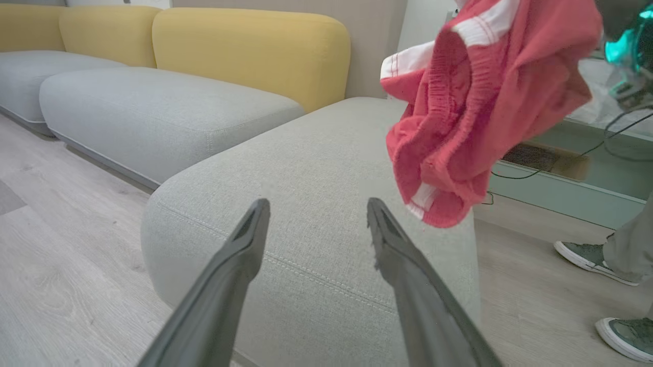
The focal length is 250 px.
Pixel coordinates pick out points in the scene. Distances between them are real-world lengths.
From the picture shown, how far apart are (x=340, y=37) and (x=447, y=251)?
1.04m

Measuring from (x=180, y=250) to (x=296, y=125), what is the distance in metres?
0.46

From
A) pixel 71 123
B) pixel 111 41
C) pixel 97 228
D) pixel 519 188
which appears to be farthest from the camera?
pixel 111 41

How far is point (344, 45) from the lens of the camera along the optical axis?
1.13m

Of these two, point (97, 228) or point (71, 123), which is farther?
point (71, 123)

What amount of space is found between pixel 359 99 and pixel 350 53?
227mm

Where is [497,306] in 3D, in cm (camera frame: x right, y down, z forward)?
(47.9, 36.5, 67.0)

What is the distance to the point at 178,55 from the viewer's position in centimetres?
143.6

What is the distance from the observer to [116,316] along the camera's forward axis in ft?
1.80

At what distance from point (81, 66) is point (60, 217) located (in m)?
0.97

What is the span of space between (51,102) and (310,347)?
151.9 cm

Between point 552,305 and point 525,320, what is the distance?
0.14 metres

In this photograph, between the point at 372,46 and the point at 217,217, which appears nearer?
the point at 217,217

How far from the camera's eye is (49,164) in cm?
106.5

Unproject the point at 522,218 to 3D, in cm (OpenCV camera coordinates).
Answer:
(88.4, 19.5, 108.4)

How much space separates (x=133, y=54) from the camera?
1558 mm

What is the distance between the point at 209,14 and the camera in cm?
129.3

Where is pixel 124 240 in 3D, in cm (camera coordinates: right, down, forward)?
(-61.4, 20.3, 74.5)

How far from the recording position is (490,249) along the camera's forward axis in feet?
2.91

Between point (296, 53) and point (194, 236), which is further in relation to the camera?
point (296, 53)

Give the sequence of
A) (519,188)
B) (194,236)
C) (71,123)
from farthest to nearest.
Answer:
(519,188) → (71,123) → (194,236)

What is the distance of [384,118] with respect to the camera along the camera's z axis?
89.6 cm

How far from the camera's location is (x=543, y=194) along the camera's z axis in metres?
1.18
